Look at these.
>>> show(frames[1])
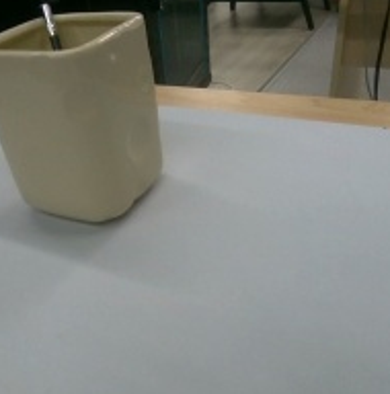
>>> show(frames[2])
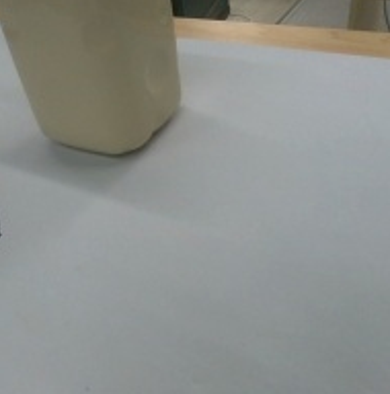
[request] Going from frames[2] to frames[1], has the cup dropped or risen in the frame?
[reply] dropped
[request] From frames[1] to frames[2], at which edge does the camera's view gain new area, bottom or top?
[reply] bottom
